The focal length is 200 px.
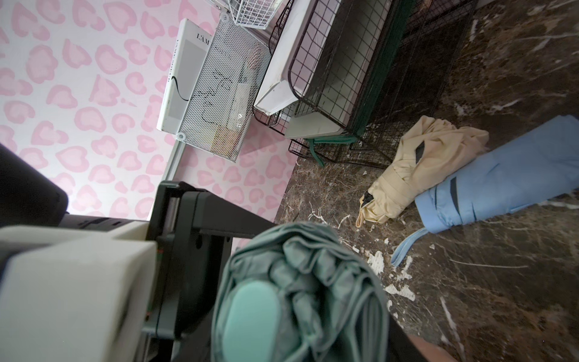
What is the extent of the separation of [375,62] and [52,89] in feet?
2.652

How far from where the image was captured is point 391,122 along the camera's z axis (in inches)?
16.50

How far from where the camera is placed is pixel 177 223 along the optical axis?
0.113 meters

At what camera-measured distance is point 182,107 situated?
54.1 centimetres

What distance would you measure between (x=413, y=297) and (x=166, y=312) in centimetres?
30.7

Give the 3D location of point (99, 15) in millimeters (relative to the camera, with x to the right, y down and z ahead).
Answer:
(-511, -420, 550)

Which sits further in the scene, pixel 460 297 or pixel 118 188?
pixel 118 188

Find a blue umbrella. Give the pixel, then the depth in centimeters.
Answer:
(501, 175), 20.8 centimeters

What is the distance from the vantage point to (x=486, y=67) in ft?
0.961

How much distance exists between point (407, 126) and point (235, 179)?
0.571 m

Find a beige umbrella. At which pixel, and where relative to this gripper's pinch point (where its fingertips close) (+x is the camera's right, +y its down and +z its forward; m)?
[416, 169], offset (0.162, -0.066, 0.168)

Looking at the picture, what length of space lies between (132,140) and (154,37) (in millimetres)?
295

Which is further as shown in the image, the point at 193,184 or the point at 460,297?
the point at 193,184

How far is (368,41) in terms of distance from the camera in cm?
29.1

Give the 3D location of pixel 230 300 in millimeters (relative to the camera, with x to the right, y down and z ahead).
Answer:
(-17, 33, 61)

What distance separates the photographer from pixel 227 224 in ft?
0.385

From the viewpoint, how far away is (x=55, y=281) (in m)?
0.040

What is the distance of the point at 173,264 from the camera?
4.26 inches

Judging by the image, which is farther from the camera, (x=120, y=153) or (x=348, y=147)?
(x=120, y=153)
